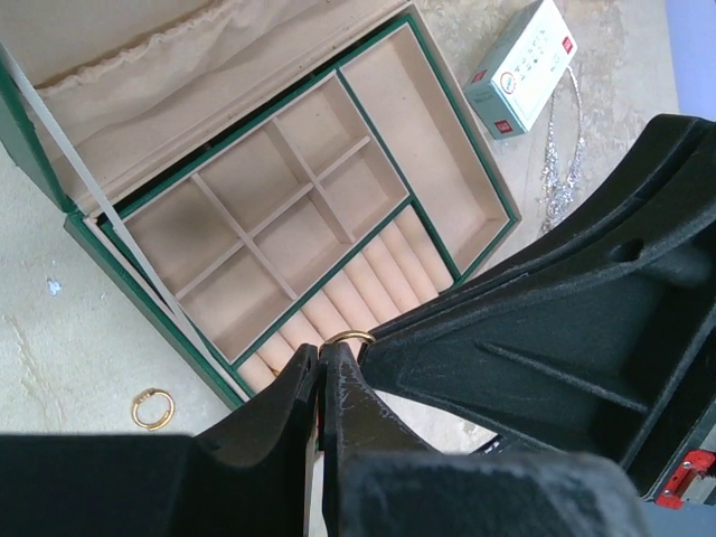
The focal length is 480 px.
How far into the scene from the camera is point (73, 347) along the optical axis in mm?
244

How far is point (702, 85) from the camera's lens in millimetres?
616

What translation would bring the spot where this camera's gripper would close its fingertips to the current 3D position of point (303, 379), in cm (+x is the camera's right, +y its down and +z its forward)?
(-0.3, -0.1, -4.0)

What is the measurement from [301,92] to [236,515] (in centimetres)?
23.4

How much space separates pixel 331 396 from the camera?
0.321 feet

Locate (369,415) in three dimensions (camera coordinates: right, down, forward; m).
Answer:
(0.002, 0.027, 0.088)

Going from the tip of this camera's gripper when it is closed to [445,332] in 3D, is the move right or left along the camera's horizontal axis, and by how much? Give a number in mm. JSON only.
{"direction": "right", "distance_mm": 35}

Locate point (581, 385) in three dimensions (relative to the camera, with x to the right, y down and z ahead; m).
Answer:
(0.064, 0.033, 0.137)

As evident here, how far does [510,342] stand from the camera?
140 mm

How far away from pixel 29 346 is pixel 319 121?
0.621 feet

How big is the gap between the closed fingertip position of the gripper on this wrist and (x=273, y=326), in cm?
10.2

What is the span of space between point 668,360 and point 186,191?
20.1 centimetres

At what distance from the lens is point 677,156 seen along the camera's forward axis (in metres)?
0.135

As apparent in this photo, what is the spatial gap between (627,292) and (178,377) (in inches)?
9.16

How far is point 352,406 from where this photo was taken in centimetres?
9.3

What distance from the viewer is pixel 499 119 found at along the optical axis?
39.4cm

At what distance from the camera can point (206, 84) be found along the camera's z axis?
0.730 ft

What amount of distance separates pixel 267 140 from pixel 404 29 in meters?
0.113

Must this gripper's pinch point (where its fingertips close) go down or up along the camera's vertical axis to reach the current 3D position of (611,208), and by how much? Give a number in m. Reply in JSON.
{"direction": "up", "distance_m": 0.044}

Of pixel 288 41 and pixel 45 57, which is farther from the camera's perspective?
pixel 288 41

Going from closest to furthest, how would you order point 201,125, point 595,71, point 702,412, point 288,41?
point 702,412 → point 201,125 → point 288,41 → point 595,71

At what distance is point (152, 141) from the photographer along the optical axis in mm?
209

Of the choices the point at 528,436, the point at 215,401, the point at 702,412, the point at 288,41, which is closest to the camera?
the point at 702,412

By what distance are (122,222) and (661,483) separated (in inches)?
8.21

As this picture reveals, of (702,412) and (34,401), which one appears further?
(34,401)

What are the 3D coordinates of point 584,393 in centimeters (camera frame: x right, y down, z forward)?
(6.8, 3.8, 14.5)
